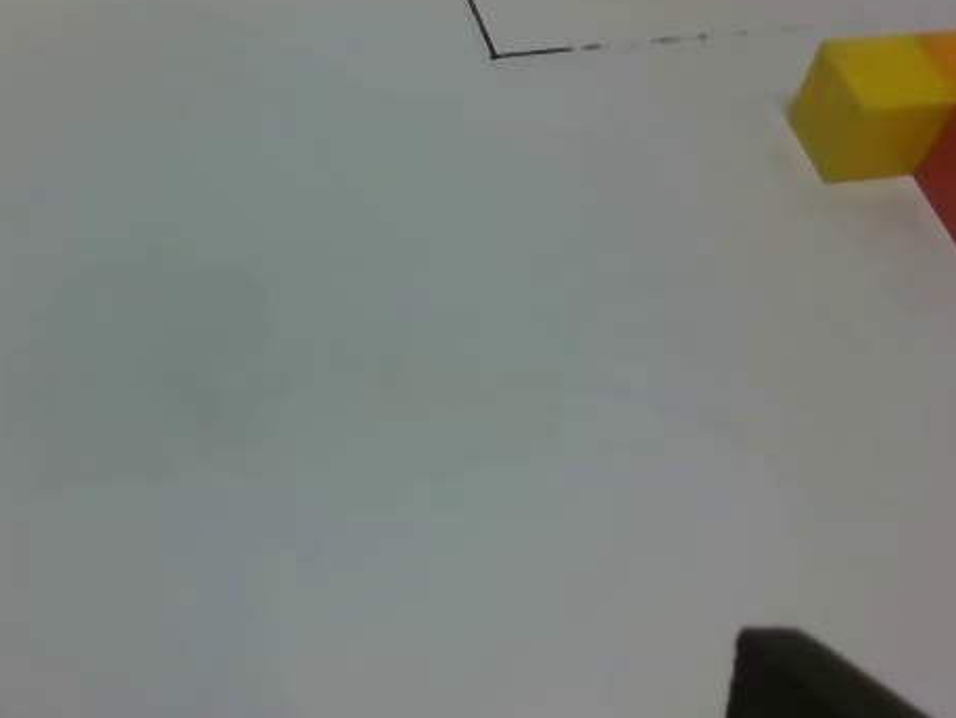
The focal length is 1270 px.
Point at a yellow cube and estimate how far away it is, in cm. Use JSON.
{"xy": [875, 105], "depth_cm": 47.8}
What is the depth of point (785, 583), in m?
0.398
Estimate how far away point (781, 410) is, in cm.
43.8
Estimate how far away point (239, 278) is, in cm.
46.5
